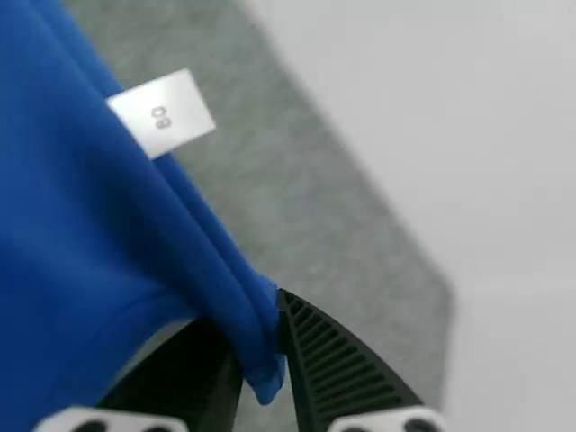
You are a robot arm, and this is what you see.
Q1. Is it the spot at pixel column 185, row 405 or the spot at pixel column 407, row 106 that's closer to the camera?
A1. spot at pixel column 185, row 405

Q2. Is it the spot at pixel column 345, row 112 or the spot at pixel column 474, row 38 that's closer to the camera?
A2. spot at pixel column 474, row 38

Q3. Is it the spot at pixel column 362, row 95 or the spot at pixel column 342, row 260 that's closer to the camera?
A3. spot at pixel column 342, row 260

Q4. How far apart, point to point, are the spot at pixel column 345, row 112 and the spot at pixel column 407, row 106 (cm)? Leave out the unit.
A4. 6.3

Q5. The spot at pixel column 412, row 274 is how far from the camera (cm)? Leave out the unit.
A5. 46.0

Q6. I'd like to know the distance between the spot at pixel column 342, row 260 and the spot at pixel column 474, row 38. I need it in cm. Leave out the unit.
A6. 22.0

